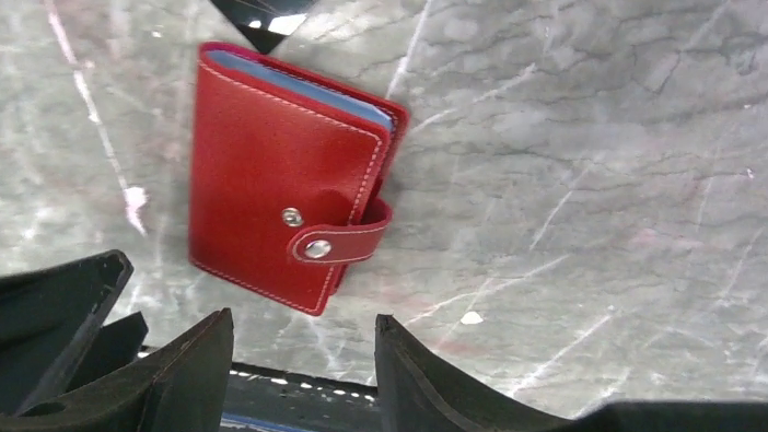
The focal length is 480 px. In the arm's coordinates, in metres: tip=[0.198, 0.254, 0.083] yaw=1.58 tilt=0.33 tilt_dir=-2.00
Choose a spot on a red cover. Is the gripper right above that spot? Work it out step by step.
Red cover: at (286, 152)
Going straight down, the gripper lands at: (335, 243)
Offset right in the picture ≈ -0.022 m
Offset up in the picture ≈ 0.028 m
Picture right, in the arm's axes = (cos(yaw), sin(yaw)) = (cos(1.58), sin(1.58)) = (-0.009, 1.000)
Picture up, in the arm's axes = (-sin(yaw), cos(yaw)) = (-1.000, -0.009)
Move = offset right × picture right + offset up × picture up = -0.022 × (-0.009, 1.000) + 0.028 × (-1.000, -0.009) = (-0.028, -0.022) m
Goal = tip + move = (0.198, 0.254) + (-0.028, -0.022) = (0.170, 0.232) m
Length of the move = √((-0.028)² + (-0.022)²) = 0.036 m
Lined up (within 0.02 m)? 0.036 ≥ 0.02, so no
